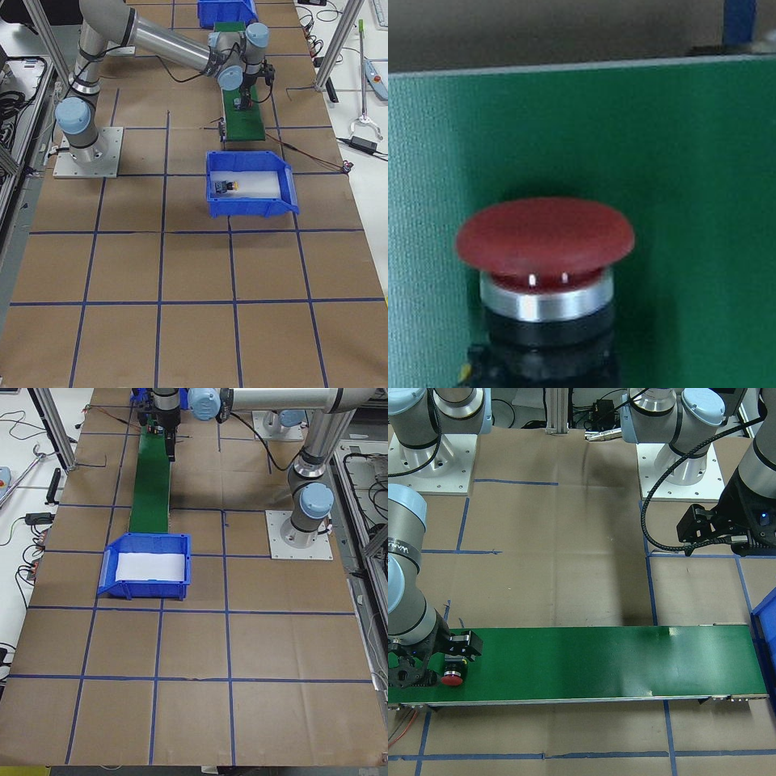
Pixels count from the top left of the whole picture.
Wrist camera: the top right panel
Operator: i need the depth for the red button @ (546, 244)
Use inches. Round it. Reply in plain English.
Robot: Relative to the camera, the red button @ (546, 244) sits at a depth of 6 in.
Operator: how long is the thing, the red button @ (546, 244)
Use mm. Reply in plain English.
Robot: The real-world length of the red button @ (546, 244) comes to approximately 39 mm.
